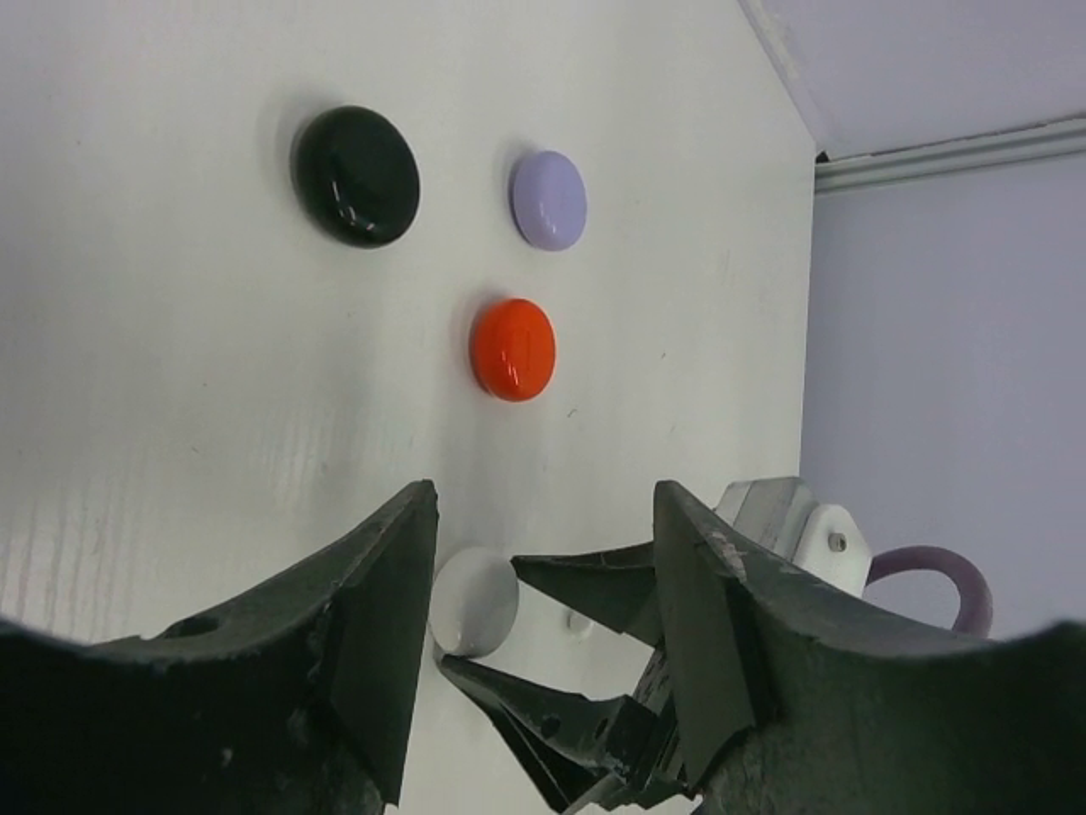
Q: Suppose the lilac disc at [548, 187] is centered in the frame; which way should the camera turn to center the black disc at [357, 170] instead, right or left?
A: Left.
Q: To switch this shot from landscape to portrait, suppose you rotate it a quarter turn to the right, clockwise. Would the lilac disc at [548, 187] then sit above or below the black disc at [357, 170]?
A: Below.
